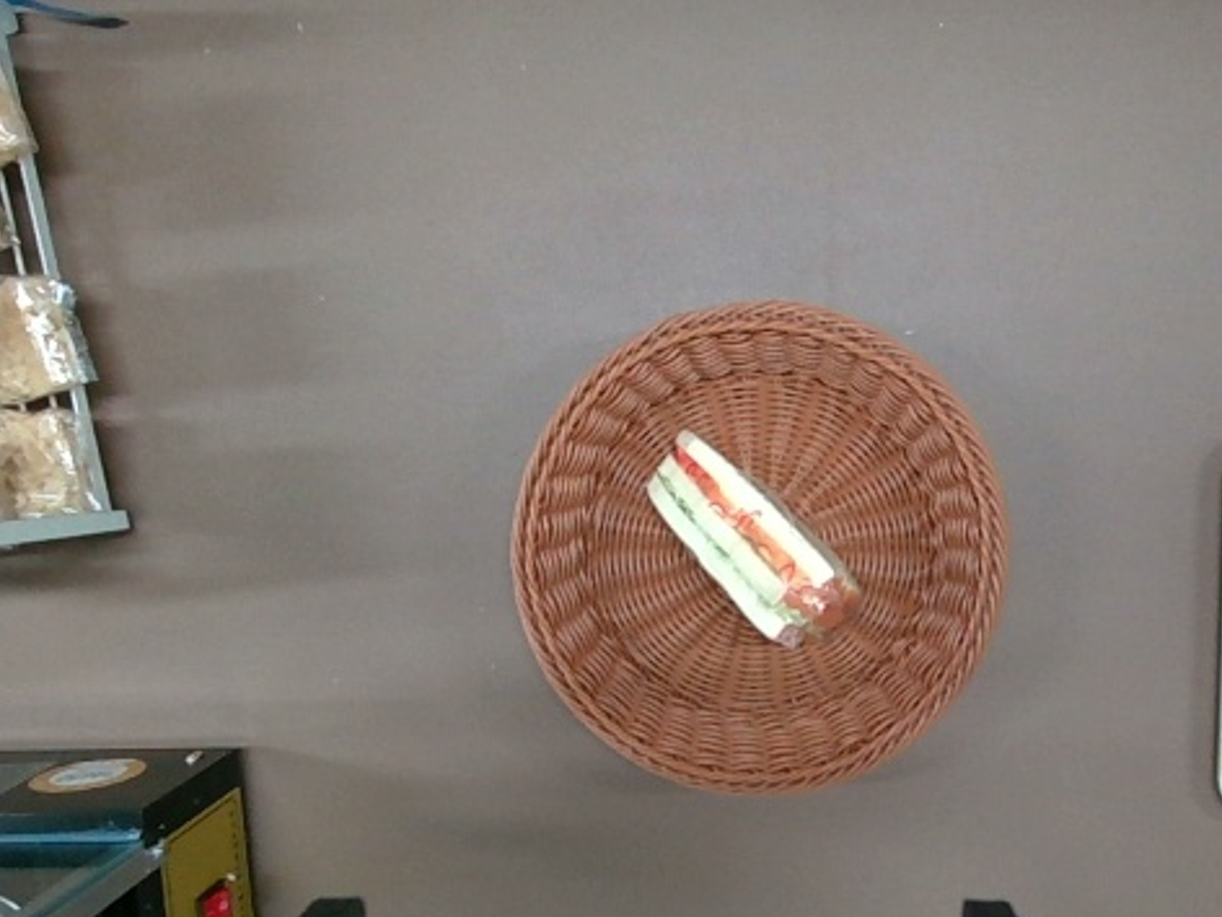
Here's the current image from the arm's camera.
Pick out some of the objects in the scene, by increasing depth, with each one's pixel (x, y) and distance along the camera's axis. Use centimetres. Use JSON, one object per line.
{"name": "wrapped sandwich", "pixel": [785, 581], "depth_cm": 54.1}
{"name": "brown wicker basket", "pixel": [855, 433], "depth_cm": 59.7}

